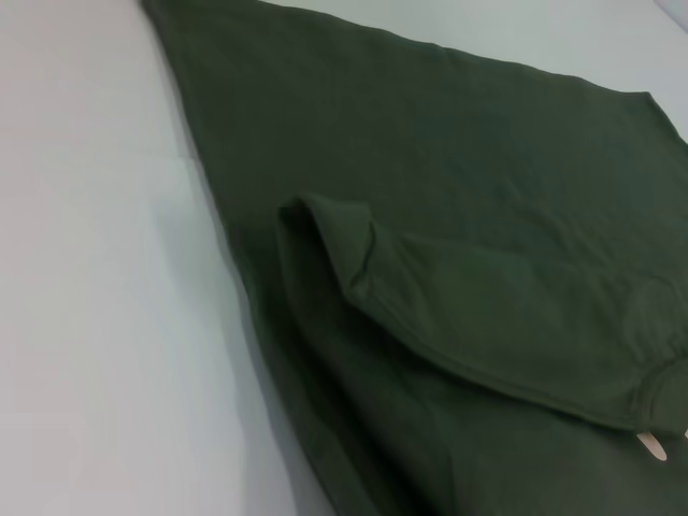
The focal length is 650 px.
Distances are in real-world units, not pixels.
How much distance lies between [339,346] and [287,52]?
0.229 meters

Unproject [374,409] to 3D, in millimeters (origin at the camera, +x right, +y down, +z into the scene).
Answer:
(14, 54, 241)

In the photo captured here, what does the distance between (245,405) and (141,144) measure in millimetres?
137

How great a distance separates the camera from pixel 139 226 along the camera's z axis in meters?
0.268

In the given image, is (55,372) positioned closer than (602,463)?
Yes

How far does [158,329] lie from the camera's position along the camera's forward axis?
239 millimetres

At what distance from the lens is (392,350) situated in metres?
0.259

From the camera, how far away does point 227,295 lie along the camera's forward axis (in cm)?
26.3

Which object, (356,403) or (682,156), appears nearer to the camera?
(356,403)

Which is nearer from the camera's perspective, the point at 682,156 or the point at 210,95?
the point at 210,95

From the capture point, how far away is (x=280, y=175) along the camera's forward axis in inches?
12.80

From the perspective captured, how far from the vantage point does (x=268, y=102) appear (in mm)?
362

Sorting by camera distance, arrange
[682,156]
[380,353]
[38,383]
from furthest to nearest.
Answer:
[682,156] → [380,353] → [38,383]

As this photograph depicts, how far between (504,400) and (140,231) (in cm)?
16.5

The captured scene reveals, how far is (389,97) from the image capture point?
428 millimetres

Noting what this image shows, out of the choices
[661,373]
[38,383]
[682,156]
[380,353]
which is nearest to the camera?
[38,383]

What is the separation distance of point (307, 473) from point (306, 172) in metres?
0.161

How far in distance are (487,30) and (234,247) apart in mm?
400

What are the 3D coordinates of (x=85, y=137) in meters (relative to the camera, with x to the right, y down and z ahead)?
(-0.110, -0.054, 0.288)

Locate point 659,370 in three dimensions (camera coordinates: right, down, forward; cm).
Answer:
(16.9, 5.7, 34.6)

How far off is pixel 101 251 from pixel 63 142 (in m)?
0.061

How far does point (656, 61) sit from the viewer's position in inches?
29.28

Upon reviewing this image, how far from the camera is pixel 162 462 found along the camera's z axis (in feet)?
0.680
